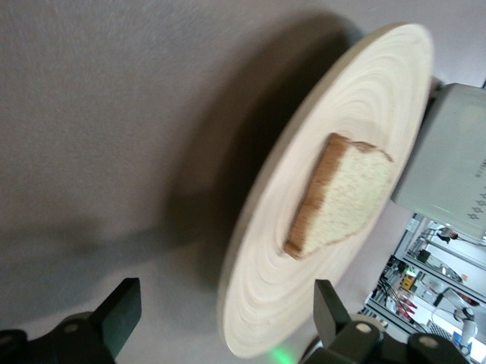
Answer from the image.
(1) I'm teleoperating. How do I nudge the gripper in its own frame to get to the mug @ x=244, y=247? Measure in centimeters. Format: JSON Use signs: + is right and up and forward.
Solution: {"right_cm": null, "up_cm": null, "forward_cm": null}
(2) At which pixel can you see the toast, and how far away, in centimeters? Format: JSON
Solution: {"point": [342, 197], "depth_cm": 27.7}
